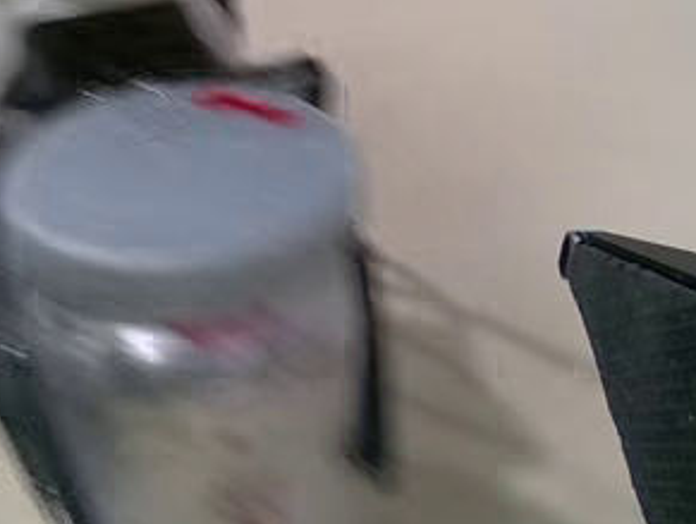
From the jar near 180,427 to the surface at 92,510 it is 23 millimetres.
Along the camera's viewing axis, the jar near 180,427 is 116 millimetres out.
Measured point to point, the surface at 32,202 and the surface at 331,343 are 42 millimetres apart.
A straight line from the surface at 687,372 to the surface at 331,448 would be 56 millimetres long.
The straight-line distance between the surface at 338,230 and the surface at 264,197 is 10 millimetres.
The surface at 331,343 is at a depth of 120 millimetres.
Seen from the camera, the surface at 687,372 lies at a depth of 88 millimetres.
